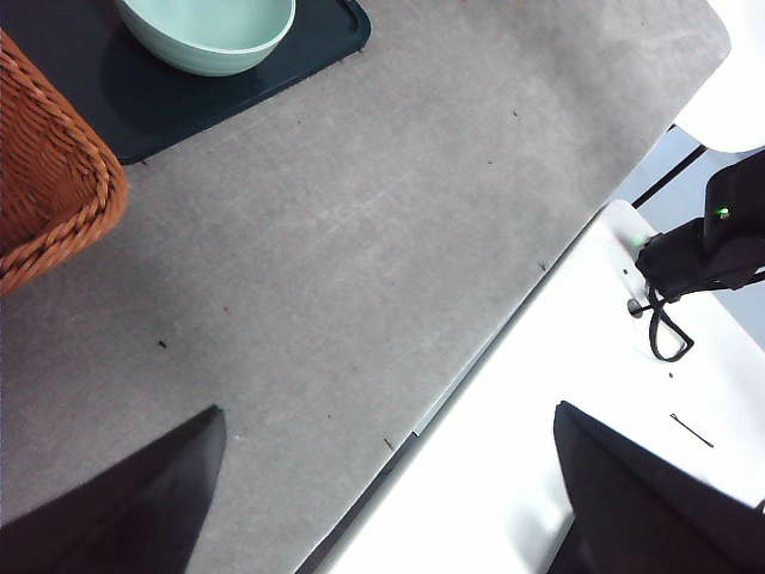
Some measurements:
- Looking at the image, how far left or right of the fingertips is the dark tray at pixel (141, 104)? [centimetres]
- 16.9 cm to the left.
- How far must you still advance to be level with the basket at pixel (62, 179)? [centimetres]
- I'd say 19.2 cm.
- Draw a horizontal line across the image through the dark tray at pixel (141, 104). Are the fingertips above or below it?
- In the image, the fingertips are below the dark tray at pixel (141, 104).
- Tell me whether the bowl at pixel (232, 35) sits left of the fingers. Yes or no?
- yes
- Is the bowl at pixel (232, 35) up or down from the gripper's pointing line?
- For pointing at the bowl at pixel (232, 35), the required vertical shift in the gripper's own frame is up.
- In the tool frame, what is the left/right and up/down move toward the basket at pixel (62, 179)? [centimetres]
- To line the gripper up with the basket at pixel (62, 179) in its own frame, it should move 17.9 cm to the left and 2.2 cm up.
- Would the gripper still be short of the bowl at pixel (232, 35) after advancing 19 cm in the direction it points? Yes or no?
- yes
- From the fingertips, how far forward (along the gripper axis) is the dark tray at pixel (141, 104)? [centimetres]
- About 28.1 cm along the axis.
